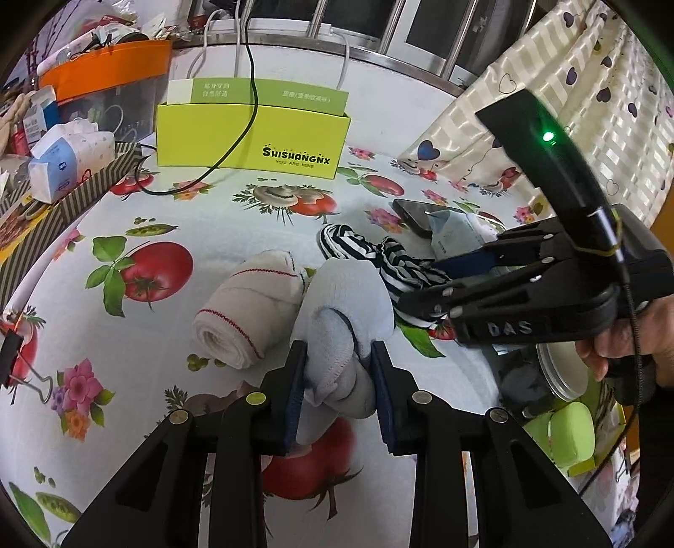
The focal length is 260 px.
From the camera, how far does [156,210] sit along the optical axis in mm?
219

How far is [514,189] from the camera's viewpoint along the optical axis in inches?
19.96

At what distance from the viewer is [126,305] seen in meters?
0.144

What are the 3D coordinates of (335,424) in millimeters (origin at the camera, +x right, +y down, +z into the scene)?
(1, 83, 136)

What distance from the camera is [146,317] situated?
145 mm

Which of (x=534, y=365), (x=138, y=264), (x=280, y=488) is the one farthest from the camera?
(x=138, y=264)

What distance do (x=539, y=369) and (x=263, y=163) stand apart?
38.6 centimetres

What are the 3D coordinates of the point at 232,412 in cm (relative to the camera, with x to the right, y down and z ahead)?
(-3.1, 4.0, 6.8)

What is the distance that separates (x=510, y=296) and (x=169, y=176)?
0.373m

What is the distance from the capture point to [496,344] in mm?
102

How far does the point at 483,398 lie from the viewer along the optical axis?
16.7 cm

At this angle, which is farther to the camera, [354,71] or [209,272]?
[354,71]

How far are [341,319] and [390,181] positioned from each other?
0.375m

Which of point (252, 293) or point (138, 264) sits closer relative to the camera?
point (252, 293)

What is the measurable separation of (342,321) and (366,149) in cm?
49.5

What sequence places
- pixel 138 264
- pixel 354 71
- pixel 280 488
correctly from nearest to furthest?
pixel 280 488 < pixel 138 264 < pixel 354 71

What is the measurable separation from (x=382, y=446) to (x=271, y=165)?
0.345m

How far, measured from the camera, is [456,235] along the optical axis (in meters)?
0.233

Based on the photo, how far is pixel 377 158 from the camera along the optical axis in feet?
1.596

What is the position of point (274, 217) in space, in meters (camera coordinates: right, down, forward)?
(-0.062, -0.067, 0.255)

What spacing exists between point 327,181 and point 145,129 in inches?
16.72

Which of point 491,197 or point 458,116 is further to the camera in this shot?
point 491,197

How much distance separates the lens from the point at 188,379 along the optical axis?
0.424 feet
